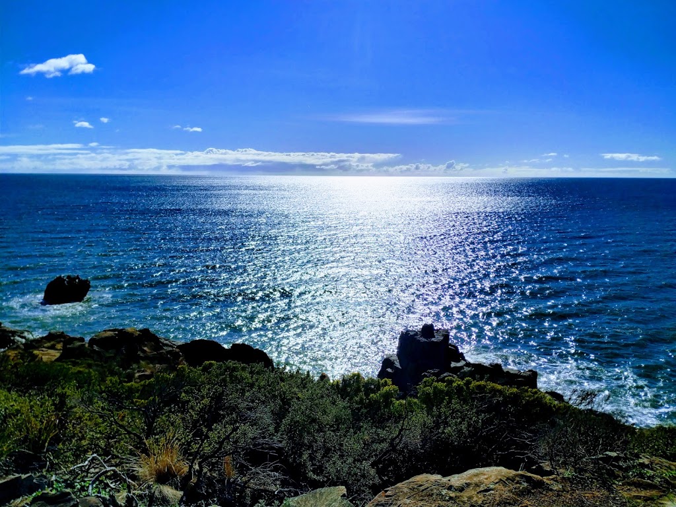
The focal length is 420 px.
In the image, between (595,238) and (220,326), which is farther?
(595,238)

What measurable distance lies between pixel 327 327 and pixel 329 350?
13.3 ft

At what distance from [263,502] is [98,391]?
7261 mm

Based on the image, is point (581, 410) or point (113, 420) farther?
point (581, 410)

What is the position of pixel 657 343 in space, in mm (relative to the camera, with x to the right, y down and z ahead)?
(24286, 6842, 31875)

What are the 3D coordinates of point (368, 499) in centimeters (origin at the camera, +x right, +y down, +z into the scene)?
(65, 529, 903)

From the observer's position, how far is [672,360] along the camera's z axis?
29359mm

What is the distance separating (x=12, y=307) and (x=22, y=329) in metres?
6.13

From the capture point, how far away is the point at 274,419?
38.0 feet

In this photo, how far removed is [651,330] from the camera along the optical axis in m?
34.2

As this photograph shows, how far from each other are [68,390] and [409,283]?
4112 cm

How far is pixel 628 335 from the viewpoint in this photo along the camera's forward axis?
33.5m

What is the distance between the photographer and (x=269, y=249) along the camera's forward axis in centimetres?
6600

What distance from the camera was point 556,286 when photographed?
155 feet

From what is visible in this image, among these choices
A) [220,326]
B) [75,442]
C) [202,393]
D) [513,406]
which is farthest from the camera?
[220,326]

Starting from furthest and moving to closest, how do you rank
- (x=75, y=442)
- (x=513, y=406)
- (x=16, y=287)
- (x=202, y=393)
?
(x=16, y=287) → (x=513, y=406) → (x=202, y=393) → (x=75, y=442)

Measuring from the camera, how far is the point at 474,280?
50.3m

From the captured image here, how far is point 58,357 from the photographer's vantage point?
22.2 m

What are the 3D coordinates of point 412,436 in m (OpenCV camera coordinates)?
(1.99, 4.86, 11.17)

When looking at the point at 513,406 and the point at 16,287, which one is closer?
the point at 513,406

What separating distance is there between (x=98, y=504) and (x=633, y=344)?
3660 centimetres

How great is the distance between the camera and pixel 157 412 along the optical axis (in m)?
9.75

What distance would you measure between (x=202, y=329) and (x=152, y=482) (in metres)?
28.9
